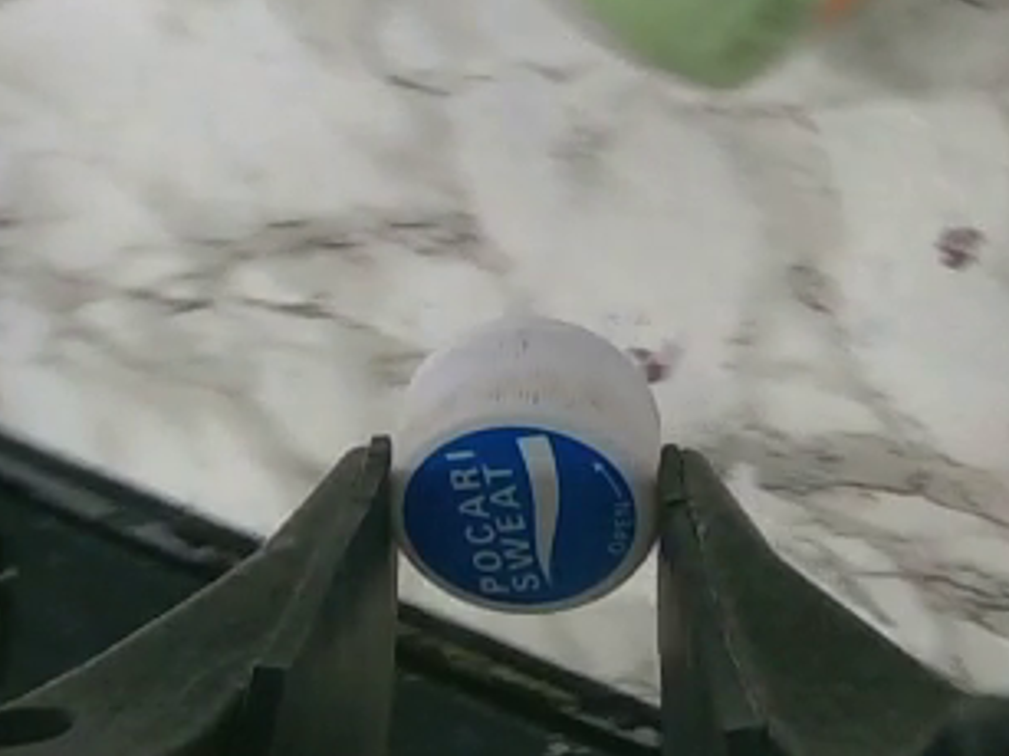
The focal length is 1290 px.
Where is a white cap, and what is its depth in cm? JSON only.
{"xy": [527, 448], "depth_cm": 12.9}
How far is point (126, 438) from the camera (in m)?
0.405
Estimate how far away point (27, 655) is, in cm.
45.8
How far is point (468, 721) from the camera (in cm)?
37.3
